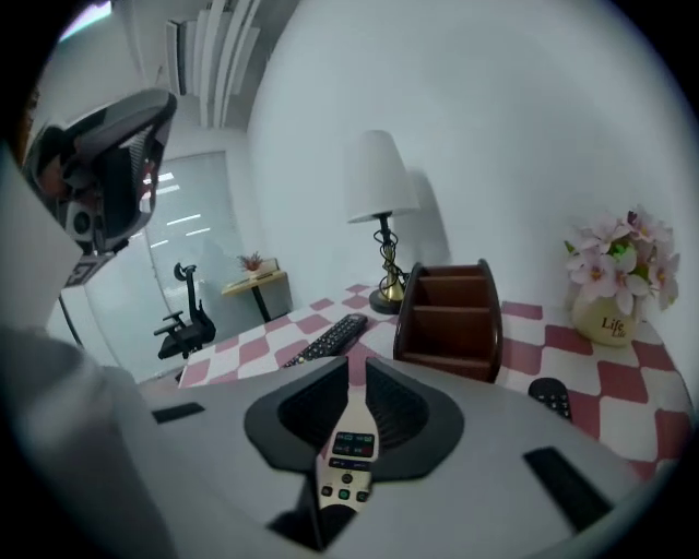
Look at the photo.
Please tell me the depth of the surface at <369, 310> as seen from the camera. (in m) Roughly is fine. -> about 0.38 metres
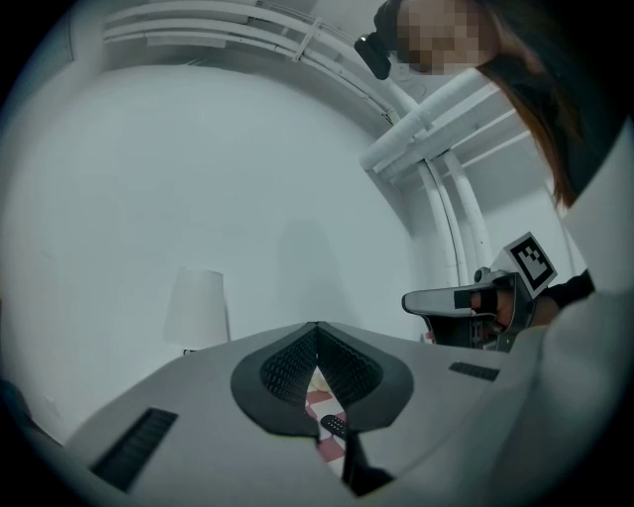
Please tell me the depth of the surface at <428, 160> as seen from the camera. (in m) Roughly is fine. -> about 0.79 metres
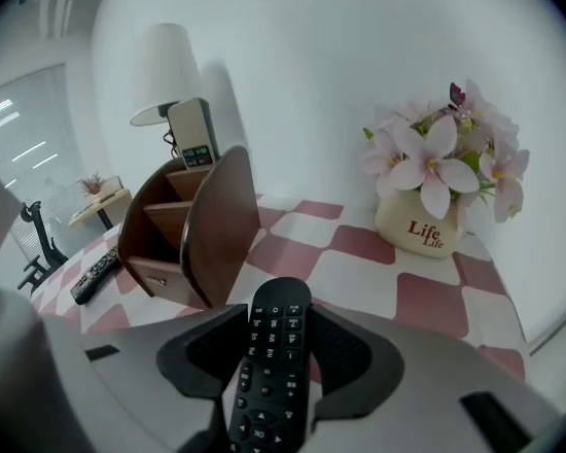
Please tell me the depth of the surface at <332, 150> as seen from the camera. (in m) Roughly is fine. -> about 0.24 metres
